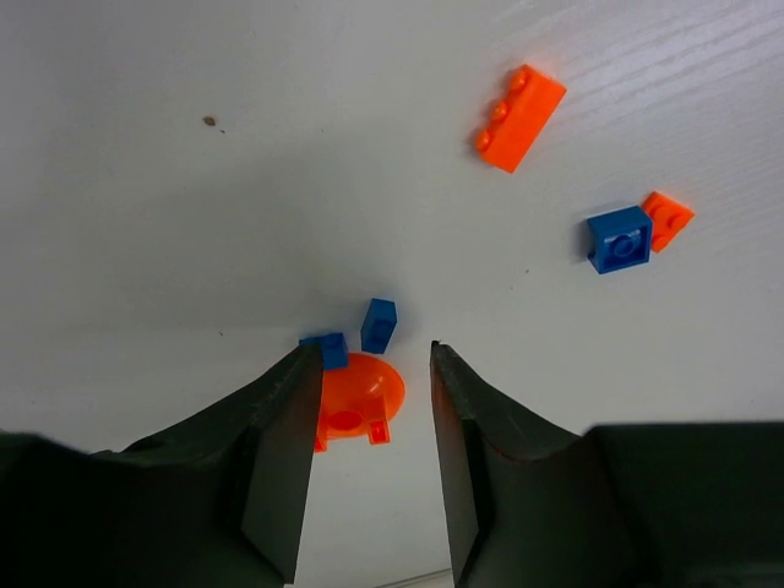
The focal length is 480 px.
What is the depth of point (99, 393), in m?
0.175
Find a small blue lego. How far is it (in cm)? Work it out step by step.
Position in the image: (621, 233)
Edges: (593, 246), (651, 231)
Size in pixels = √((651 - 593)² + (246 - 231)²) = 60 px
True size ≈ 1.7 cm
Distance = focal length × true size / size in pixels = 480 × 1.7 / 60 = 13.6 cm
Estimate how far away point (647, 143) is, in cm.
13.0
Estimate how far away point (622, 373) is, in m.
0.194
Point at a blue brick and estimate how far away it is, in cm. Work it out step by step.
Position in the image: (333, 346)
Edges: (321, 336), (327, 370)
Size in pixels = √((327 - 321)² + (370 - 336)²) = 35 px
True size ≈ 1.2 cm
Distance = focal length × true size / size in pixels = 480 × 1.2 / 35 = 16.5 cm
